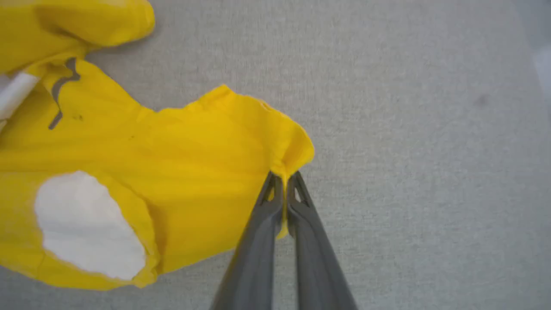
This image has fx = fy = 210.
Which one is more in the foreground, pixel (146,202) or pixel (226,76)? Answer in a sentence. Of pixel (226,76) and pixel (146,202), the one nearer the lens is pixel (146,202).
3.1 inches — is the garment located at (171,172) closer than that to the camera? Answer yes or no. No.
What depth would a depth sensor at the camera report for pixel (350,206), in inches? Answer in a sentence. The distance between the lens and pixel (350,206) is 6.6 inches.
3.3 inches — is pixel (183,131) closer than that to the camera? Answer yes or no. No.
